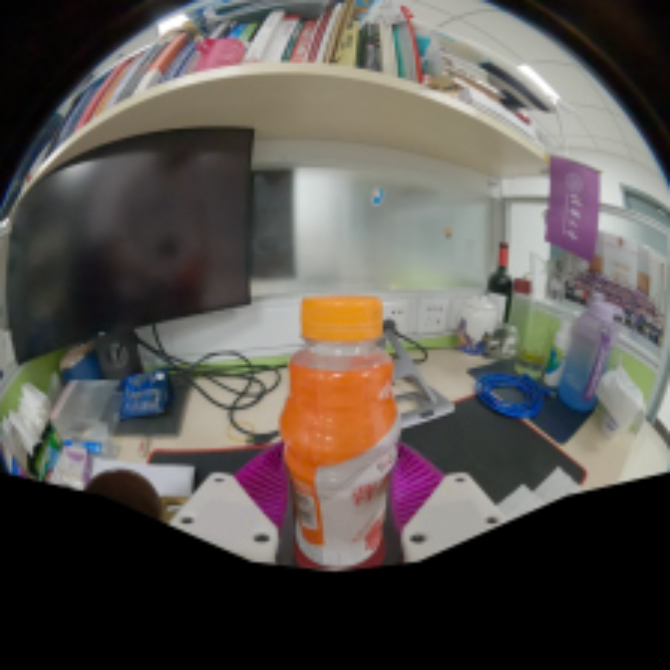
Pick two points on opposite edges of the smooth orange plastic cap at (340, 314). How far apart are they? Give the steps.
Actual span ≈ 1.4 cm
Edges: (340, 297), (340, 339)
Apparent span = 339 - 297 = 42 px
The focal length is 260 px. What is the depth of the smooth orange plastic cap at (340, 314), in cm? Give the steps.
Depth = focal length · actual span / apparent span = 260 · 1.4 / 42 = 8.7 cm
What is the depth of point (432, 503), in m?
0.07
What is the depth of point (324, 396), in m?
0.09
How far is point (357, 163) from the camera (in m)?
0.45
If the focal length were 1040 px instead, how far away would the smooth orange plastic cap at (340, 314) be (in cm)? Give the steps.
Depth = focal length · actual span / apparent span = 1040 · 1.4 / 42 = 34.7 cm
